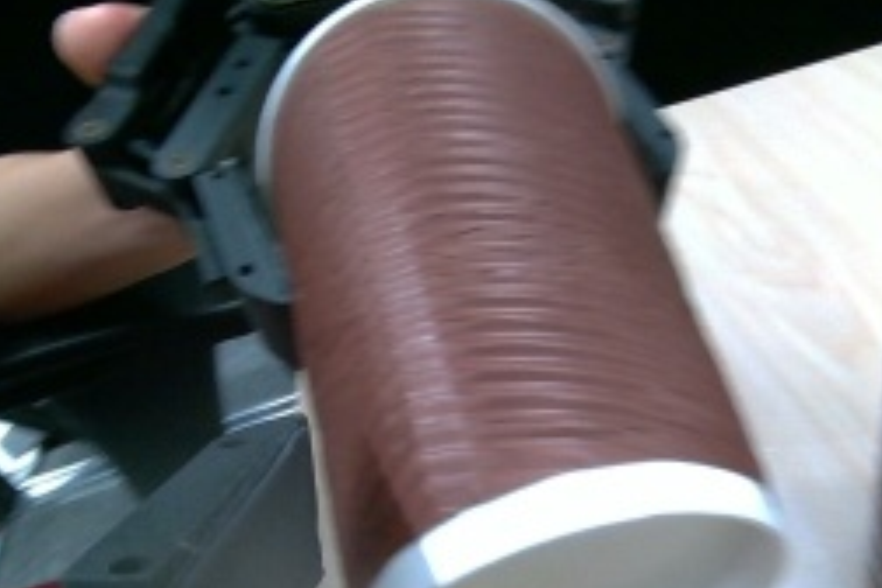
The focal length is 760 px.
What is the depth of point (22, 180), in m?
0.361
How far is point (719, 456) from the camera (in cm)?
10.3
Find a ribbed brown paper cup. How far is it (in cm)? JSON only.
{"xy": [558, 540], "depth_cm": 9.2}
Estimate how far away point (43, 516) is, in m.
1.376
